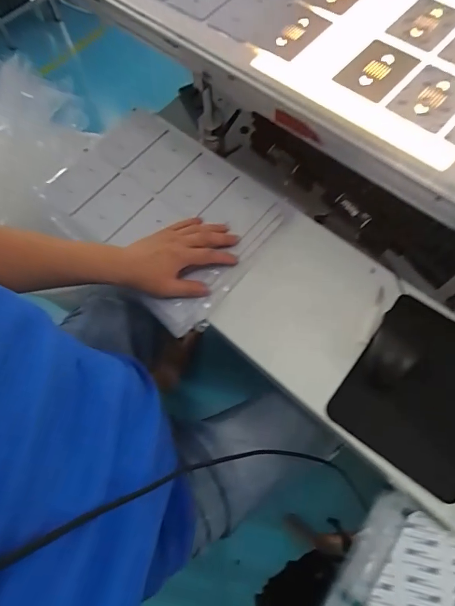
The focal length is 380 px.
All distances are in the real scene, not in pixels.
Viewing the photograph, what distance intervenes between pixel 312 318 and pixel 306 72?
0.338 m

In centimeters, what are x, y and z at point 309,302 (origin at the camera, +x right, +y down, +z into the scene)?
(12.1, -0.1, 56.9)

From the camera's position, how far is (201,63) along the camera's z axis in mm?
574

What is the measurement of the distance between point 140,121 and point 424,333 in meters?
0.599

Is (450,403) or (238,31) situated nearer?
(450,403)

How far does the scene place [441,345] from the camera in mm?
514

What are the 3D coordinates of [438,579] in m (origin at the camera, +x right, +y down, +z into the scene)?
(0.242, 0.316, 0.440)

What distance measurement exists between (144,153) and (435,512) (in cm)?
67.9

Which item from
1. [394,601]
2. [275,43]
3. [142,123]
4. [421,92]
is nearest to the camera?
[394,601]

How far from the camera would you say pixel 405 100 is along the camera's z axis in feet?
1.617

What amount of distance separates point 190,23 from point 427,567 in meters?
0.806

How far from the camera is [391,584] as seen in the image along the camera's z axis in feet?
1.448

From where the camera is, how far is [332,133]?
48.7 cm

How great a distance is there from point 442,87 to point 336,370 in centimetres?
39.3

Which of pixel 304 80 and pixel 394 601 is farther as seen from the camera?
pixel 304 80

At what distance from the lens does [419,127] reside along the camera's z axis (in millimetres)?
470

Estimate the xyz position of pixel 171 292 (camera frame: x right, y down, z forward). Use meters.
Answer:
(-0.081, -0.016, 0.556)

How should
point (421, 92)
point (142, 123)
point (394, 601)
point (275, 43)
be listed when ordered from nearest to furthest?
point (394, 601)
point (421, 92)
point (275, 43)
point (142, 123)

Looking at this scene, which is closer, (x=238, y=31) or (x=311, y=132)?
(x=311, y=132)

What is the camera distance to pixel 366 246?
24.27 inches

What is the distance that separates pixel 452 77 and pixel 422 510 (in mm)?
556

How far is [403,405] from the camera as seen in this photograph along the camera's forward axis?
51.5 cm

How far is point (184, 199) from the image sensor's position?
0.637 metres
